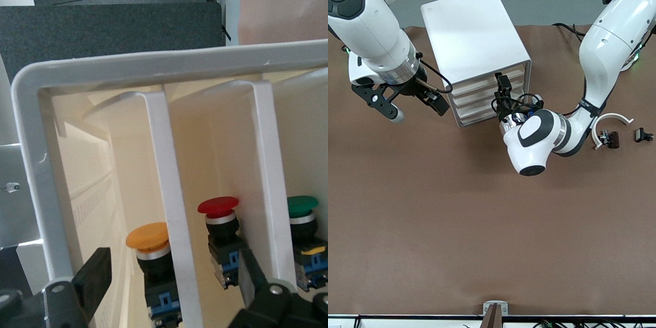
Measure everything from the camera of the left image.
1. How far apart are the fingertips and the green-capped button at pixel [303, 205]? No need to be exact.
13 cm
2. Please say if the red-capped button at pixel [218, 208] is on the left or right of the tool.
right
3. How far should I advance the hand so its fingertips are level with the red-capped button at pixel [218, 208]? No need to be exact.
8 cm
